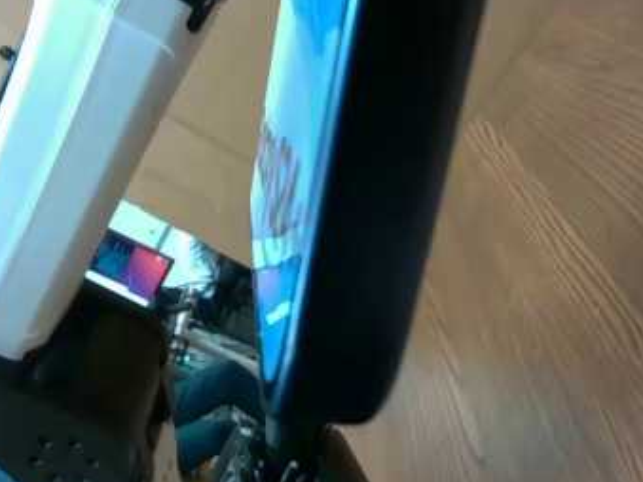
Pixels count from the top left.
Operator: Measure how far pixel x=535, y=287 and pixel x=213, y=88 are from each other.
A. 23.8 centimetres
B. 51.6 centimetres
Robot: B
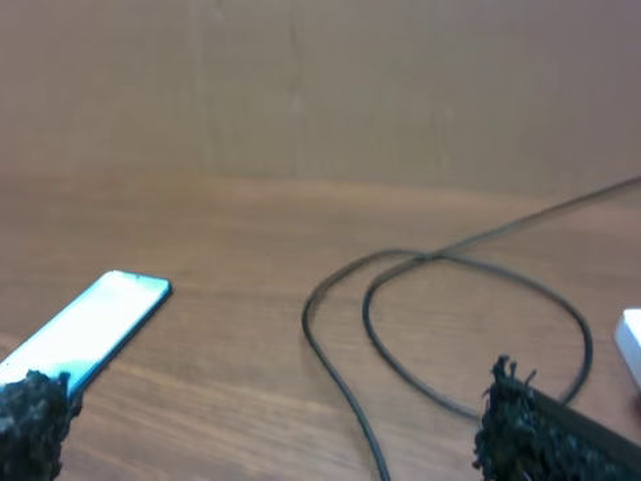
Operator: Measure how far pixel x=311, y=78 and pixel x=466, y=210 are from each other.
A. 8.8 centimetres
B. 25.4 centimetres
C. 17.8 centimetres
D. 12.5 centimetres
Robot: B
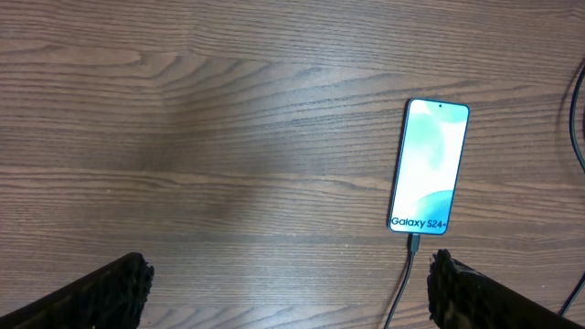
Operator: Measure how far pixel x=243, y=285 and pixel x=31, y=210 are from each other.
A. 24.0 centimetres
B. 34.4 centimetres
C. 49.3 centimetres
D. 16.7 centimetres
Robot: A
